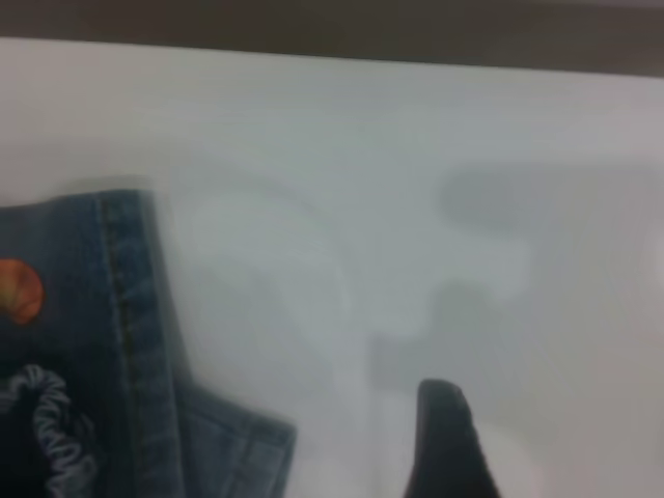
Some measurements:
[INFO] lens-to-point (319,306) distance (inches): 11.9
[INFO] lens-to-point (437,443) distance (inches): 3.9
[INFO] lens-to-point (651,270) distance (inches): 11.4
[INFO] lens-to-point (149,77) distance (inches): 12.4
